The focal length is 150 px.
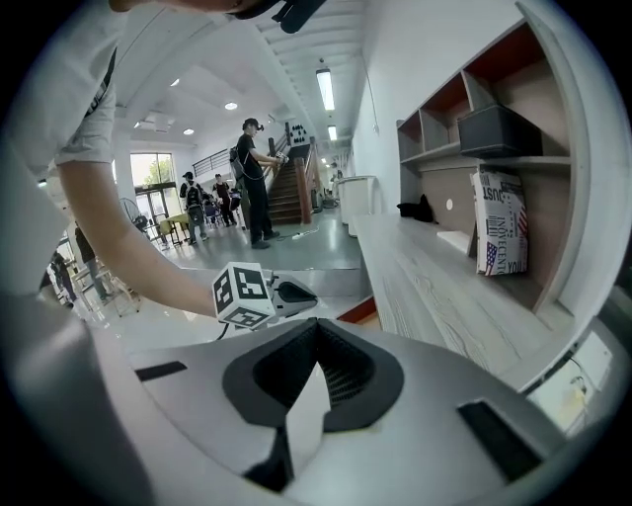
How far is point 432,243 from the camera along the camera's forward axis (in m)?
0.459

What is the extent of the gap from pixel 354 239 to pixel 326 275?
2.644ft

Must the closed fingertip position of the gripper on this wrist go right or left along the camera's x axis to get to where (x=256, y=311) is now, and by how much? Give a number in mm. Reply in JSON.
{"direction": "left", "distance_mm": 82}

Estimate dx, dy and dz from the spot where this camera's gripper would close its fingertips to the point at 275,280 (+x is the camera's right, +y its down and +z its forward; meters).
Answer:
(-0.082, 0.014, 0.182)

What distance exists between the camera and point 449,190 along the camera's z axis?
53.8cm

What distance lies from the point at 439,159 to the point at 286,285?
0.833 m

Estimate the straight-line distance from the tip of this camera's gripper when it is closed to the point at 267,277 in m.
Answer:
0.187

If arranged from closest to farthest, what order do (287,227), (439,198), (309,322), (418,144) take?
(309,322) → (439,198) → (418,144) → (287,227)

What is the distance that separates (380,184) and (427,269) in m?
1.799

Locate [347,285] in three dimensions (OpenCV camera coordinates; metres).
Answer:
(0.237, 0.328, 1.249)

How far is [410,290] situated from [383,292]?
56 millimetres

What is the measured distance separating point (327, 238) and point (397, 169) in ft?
3.987

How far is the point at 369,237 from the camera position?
575mm

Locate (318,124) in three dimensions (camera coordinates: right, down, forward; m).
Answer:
(-0.029, -3.477, 3.544)

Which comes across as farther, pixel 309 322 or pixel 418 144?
pixel 418 144

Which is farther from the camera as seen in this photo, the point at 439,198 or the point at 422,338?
the point at 439,198

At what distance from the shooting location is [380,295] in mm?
274

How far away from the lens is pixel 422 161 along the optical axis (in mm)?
652

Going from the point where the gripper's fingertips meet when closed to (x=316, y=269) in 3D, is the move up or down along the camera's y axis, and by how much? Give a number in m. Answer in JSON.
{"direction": "down", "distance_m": 0.143}

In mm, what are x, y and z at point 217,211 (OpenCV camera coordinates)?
(-3286, -1128, 4237)

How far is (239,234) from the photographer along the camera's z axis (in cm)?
298.6

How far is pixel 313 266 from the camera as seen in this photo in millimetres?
1356

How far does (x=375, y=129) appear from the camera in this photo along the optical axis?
5.140ft

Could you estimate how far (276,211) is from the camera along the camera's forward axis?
3443 mm

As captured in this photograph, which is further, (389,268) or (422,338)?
(389,268)

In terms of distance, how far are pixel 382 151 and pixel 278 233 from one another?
6.530 ft

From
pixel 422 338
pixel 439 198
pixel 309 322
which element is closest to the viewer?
pixel 309 322
